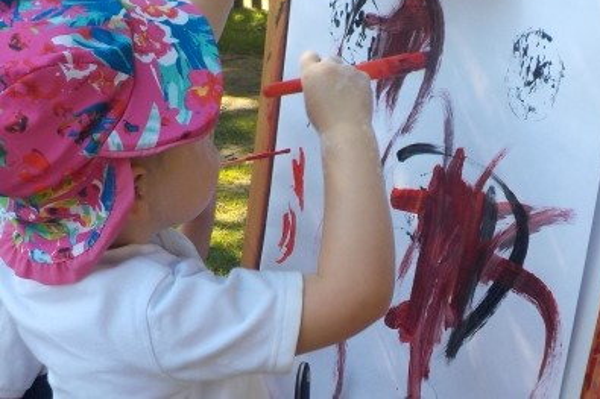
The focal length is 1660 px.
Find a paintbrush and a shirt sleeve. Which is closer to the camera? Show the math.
Paintbrush: at (365, 67), depth ≈ 144.0 cm
Shirt sleeve: at (224, 322), depth ≈ 125.9 cm
Compare the depths: 125.9 < 144.0
Closer to the camera: shirt sleeve
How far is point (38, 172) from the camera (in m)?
1.226
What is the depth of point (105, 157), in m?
1.239
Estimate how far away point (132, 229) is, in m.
1.313
